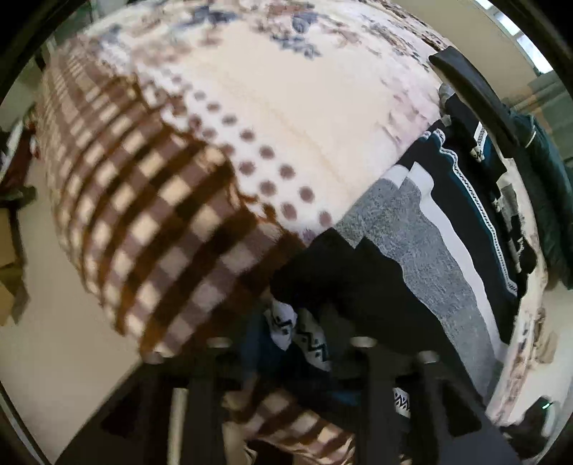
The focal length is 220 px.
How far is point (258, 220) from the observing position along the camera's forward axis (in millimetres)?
137

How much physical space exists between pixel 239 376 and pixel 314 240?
3.85 inches

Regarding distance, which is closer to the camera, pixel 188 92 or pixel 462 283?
pixel 188 92

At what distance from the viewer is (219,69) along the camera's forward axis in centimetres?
15.2

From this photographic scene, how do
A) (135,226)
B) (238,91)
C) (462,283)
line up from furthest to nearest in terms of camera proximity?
(462,283), (238,91), (135,226)

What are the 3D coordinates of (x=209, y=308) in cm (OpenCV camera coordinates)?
(-4.9, 4.0, 12.5)

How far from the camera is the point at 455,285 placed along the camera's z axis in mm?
186

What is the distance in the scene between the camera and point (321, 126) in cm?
16.7

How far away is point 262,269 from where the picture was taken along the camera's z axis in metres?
0.134

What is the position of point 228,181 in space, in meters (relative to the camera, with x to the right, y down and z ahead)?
(-0.039, -0.039, 0.135)

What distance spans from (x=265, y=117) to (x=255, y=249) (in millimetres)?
103

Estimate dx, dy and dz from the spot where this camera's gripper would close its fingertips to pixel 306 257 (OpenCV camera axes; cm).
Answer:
(1.0, -2.6, 0.6)

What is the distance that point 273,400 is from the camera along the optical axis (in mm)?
127

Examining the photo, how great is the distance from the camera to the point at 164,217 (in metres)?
0.123

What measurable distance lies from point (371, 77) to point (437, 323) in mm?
300

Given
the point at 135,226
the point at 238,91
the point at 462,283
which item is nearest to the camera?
the point at 135,226

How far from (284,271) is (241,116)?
0.119m

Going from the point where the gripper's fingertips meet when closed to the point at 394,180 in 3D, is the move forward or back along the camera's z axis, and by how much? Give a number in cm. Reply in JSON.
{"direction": "forward", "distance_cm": 3.6}

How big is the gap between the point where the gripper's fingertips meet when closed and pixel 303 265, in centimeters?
2.3

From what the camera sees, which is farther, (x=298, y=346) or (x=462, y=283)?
(x=462, y=283)

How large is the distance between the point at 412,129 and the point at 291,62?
16.2cm

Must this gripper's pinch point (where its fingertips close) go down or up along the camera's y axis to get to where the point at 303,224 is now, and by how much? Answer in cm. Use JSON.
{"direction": "up", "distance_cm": 4.6}

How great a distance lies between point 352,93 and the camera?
192mm

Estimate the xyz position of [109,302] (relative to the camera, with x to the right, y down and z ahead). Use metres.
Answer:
(-0.136, 0.045, 0.121)

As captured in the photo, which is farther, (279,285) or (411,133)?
(411,133)

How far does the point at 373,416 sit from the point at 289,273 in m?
0.096

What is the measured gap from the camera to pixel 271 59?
0.171 meters
